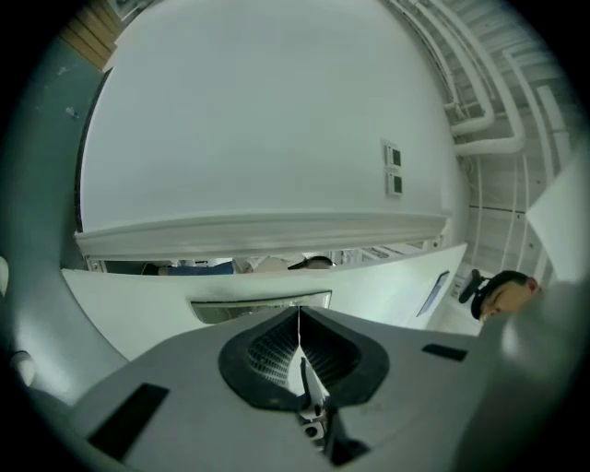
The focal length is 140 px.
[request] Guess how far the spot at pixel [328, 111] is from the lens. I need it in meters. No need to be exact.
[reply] 0.39 meters
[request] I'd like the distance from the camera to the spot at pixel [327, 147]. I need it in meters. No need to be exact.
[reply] 0.41 meters
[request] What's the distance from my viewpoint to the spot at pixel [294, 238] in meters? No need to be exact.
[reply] 0.42 meters
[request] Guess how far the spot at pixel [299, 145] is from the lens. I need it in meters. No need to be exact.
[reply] 0.39 meters
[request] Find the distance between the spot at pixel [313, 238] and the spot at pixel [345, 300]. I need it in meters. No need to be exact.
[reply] 0.21 meters
